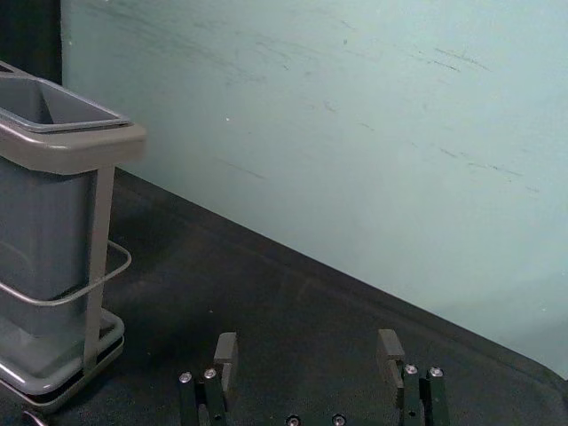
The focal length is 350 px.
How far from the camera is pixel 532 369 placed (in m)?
0.375

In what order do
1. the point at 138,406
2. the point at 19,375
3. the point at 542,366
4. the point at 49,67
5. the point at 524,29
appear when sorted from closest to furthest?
the point at 19,375 → the point at 138,406 → the point at 542,366 → the point at 524,29 → the point at 49,67

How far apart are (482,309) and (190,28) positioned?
0.809m

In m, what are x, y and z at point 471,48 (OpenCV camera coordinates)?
(0.300, -0.264, 0.553)

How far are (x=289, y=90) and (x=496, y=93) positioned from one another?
354mm

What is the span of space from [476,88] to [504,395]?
1.513 ft

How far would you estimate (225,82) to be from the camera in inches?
27.75

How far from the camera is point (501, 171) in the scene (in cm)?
60.1

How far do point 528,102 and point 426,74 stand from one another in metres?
0.164

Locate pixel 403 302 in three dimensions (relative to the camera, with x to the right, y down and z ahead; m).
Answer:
(0.140, 0.104, 0.409)

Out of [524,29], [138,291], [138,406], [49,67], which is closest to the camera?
[138,406]

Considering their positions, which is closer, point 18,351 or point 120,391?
point 18,351

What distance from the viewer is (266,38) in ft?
2.133

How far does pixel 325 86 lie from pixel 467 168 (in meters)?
0.295

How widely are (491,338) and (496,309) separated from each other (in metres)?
0.070

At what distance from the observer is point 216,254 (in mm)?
385

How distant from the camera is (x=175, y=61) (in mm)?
721

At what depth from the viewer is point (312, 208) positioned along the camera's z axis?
744 mm

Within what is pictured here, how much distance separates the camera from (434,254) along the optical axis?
69.2cm

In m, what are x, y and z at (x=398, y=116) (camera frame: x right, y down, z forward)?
(0.205, -0.174, 0.625)

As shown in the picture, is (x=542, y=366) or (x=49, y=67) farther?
(x=49, y=67)

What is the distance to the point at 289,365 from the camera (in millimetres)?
289

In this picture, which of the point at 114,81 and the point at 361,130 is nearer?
the point at 361,130
